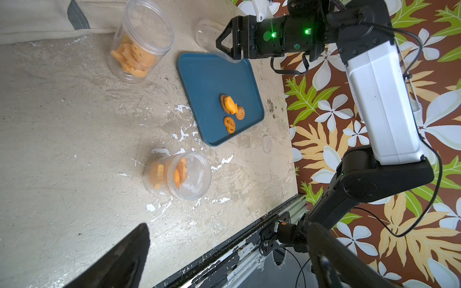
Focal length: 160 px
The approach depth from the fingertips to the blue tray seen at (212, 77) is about 40.9cm.
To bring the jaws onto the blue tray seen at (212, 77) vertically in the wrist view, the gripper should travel 3.7cm up.
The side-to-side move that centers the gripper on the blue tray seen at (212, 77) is 4.7cm left.
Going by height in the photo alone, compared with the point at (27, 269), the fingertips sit higher.
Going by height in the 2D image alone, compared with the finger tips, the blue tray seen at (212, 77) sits higher.
